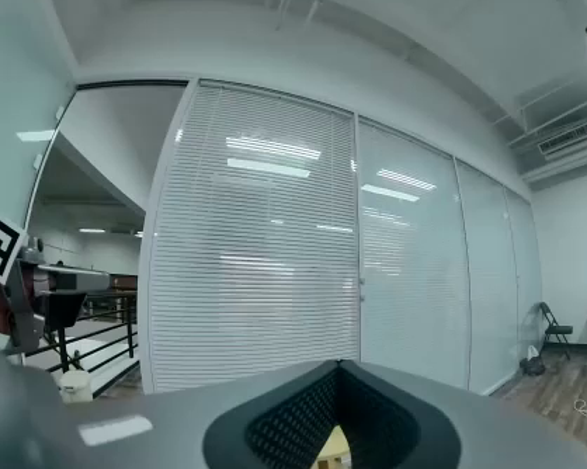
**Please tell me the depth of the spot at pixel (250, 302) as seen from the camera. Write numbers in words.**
One hundred four centimetres.

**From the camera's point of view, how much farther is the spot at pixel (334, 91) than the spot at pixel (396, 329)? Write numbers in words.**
Thirty-five centimetres.

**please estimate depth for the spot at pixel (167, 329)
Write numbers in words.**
Ninety-two centimetres.

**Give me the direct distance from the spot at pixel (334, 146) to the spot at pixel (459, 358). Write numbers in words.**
One hundred eighty-nine centimetres.

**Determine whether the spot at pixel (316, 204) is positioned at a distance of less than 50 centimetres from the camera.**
No.

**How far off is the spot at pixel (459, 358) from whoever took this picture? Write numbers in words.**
One hundred seventeen centimetres.

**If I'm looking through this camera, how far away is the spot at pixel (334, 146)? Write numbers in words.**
One hundred thirty-nine centimetres.

